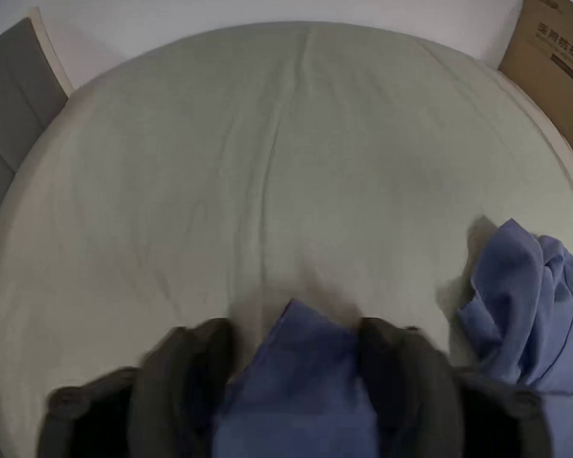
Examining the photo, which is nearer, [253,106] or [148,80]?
[253,106]

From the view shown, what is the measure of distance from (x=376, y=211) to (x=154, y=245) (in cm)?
14.2

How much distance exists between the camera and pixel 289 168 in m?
0.15

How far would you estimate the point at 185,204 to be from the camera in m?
0.14

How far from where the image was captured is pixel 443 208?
0.13 meters

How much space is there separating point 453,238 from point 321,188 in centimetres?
9.5

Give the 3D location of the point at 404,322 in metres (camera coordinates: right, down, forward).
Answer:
(0.062, 0.049, 0.099)

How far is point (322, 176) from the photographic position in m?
0.14

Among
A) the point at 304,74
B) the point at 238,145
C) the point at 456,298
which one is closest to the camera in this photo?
the point at 456,298

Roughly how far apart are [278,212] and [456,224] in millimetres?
122

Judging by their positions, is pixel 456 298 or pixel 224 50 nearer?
pixel 456 298

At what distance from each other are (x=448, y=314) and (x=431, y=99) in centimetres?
24.4

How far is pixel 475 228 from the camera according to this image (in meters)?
0.12

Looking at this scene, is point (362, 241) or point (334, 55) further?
point (334, 55)

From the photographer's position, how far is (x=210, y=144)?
162mm

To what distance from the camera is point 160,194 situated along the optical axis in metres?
0.14

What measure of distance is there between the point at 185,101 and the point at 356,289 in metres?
0.24

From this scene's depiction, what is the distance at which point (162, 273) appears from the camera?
0.12m

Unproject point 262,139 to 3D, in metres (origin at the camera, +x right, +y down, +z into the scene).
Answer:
(-0.019, -0.069, 0.161)

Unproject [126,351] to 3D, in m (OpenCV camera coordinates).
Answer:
(-0.095, 0.071, 0.094)

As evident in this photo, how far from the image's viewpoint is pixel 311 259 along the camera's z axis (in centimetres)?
11.7

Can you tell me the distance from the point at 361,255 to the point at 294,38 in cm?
40.3

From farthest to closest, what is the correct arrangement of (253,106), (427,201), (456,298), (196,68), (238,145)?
(196,68) > (253,106) > (238,145) > (427,201) > (456,298)
